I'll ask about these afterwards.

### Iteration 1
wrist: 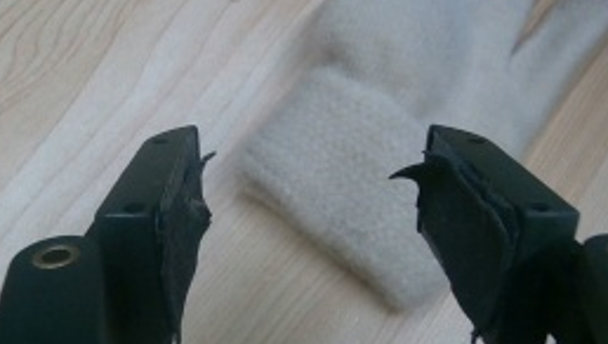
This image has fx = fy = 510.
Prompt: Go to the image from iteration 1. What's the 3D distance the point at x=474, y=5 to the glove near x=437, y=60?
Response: Close to 1.5 inches.


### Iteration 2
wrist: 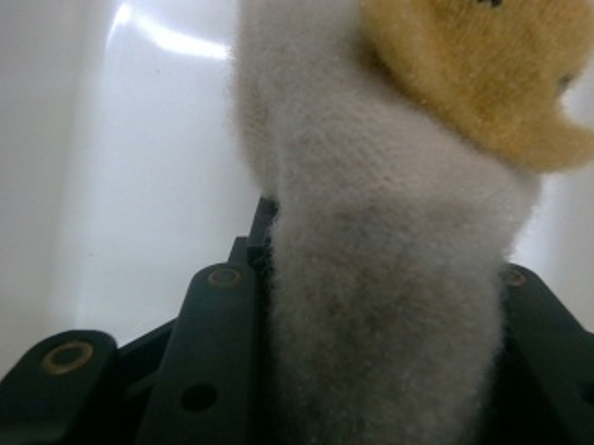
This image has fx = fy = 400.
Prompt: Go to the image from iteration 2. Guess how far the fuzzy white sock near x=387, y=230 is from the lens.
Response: I'd say 2.4 inches.

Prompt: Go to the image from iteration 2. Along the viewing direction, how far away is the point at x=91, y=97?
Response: It's 5.6 inches away.

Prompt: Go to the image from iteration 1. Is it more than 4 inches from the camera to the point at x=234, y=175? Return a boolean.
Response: True

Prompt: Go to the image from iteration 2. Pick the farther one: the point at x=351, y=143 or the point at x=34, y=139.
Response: The point at x=34, y=139 is more distant.

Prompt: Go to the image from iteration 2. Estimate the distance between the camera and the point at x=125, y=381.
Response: Its depth is about 2.6 inches.

